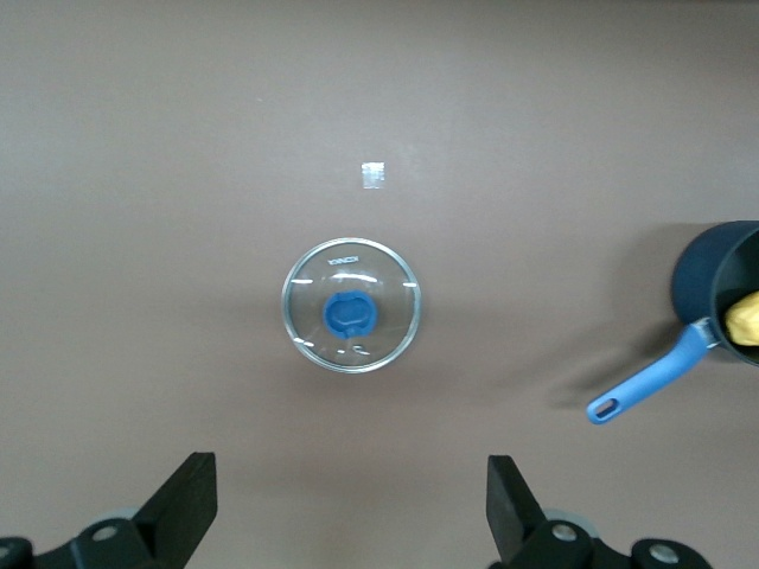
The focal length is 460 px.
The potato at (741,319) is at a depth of 51.0 centimetres.
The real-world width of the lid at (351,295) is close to 17.2 centimetres.
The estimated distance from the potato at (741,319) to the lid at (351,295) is 43.8 centimetres.
